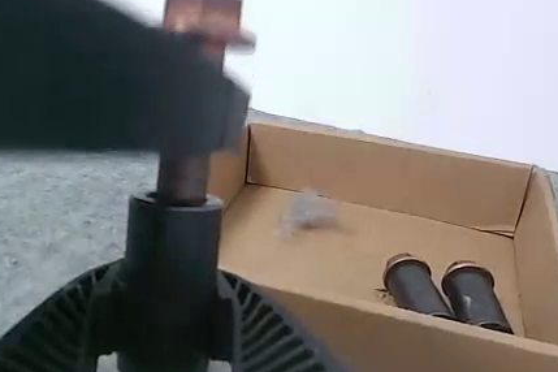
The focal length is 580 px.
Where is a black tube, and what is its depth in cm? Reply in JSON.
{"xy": [466, 281], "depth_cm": 24.5}
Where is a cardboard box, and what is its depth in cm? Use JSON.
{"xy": [431, 203], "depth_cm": 32.5}
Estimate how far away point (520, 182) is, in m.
0.300
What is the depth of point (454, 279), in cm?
24.9
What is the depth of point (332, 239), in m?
0.310
